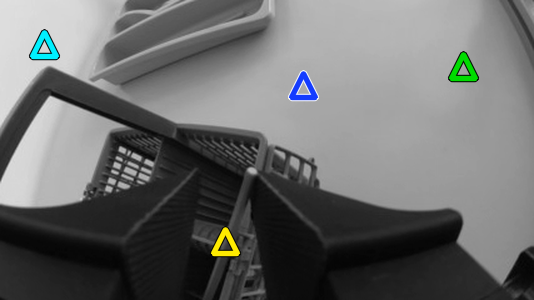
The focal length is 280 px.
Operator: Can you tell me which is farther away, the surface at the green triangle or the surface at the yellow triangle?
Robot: It would be the surface at the green triangle.
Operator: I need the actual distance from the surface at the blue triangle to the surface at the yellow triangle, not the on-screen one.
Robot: 7.9 in or so.
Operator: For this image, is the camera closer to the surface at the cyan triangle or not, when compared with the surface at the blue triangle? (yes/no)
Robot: no
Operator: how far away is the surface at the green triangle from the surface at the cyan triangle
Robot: Roughly 34.0 in in a straight line.
